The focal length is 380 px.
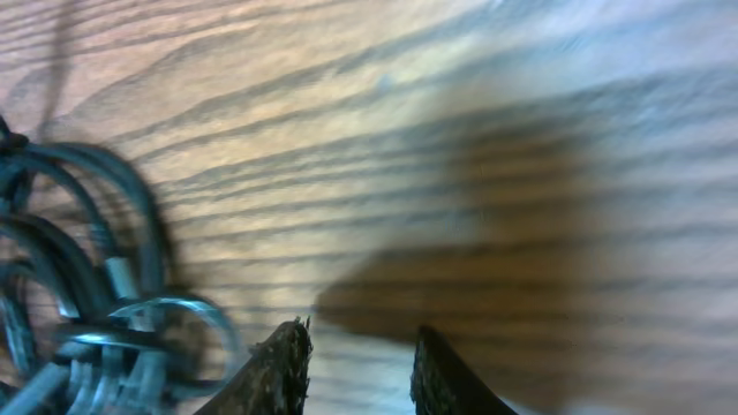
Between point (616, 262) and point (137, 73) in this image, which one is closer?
point (616, 262)

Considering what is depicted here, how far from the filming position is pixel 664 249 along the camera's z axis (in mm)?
77

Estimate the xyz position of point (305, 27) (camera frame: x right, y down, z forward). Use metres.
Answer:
(-0.016, -0.048, 0.100)

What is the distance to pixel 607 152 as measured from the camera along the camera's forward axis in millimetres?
78

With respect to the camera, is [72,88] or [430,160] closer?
[430,160]

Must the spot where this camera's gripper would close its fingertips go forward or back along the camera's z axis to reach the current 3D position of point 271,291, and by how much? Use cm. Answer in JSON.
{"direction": "forward", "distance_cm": 1.8}

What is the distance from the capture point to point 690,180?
0.243 feet

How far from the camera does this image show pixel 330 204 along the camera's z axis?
0.10 meters

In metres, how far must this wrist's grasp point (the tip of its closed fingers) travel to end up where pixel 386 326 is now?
0.009

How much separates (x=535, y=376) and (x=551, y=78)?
0.226ft

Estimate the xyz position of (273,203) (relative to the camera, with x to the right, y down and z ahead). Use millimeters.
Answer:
(-27, -1, 109)

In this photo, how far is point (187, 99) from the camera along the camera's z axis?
0.12m

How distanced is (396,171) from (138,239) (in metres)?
0.09

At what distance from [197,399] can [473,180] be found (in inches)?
4.43

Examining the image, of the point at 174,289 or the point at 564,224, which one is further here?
the point at 174,289

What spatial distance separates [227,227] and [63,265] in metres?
0.06

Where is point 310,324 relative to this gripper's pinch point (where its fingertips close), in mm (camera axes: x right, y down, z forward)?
(-16, 0, 14)

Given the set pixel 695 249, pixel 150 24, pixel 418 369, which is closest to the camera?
pixel 695 249

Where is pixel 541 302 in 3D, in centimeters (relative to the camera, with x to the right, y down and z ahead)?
(4.1, 2.2, 8.6)

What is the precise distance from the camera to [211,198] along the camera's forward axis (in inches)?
4.63

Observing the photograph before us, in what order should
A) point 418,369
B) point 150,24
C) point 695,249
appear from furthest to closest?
point 150,24 → point 418,369 → point 695,249

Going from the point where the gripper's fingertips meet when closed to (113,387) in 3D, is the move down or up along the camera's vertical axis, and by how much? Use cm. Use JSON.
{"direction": "down", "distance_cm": 2.2}

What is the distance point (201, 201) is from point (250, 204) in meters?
0.02

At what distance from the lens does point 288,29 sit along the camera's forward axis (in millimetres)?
102

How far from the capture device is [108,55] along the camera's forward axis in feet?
0.42

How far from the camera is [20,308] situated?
0.489ft

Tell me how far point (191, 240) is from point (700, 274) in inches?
5.26
